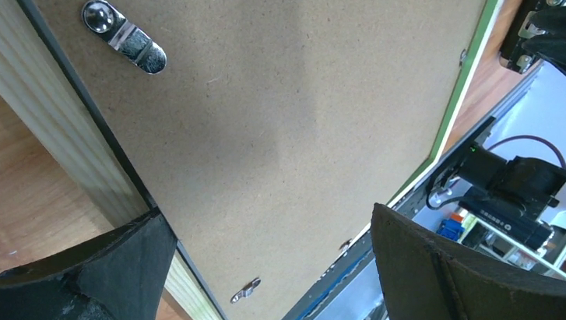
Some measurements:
[request] Work out how far the point at (403, 107) is from the camera's viewpoint. (Unit: m) Tell me briefly.
[reply] The point at (403, 107) lies at roughly 0.277 m from the camera.
[request] Work out how far the point at (253, 137) is from the camera's viewpoint. (Unit: m) Tell me briefly.
[reply] The point at (253, 137) lies at roughly 0.159 m from the camera.
[request] Work out how far the point at (157, 180) is from the camera's viewpoint. (Unit: m) Tell me briefly.
[reply] The point at (157, 180) lies at roughly 0.130 m from the camera.
[request] Work out how far the point at (181, 85) is from the camera's viewpoint. (Unit: m) Tell me briefly.
[reply] The point at (181, 85) lies at roughly 0.118 m from the camera.
[request] Work out how far the point at (93, 72) is from the camera's viewpoint. (Unit: m) Tell me briefly.
[reply] The point at (93, 72) lies at roughly 0.095 m from the camera.
